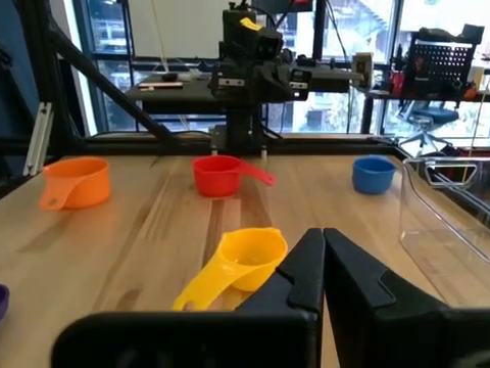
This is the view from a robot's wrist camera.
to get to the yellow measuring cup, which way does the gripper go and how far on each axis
left 58 mm; down 145 mm; forward 231 mm
